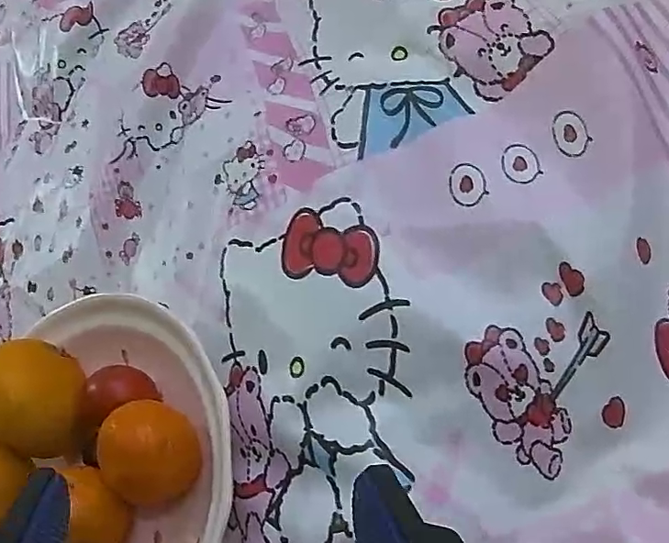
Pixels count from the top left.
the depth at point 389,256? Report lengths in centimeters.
about 20.7cm
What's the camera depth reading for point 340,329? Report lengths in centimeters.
about 20.3cm
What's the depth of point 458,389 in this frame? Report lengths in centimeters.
about 18.4cm
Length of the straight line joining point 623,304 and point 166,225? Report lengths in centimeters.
about 21.5cm
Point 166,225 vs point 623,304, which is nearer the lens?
point 623,304
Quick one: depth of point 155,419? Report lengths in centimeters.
about 20.5cm
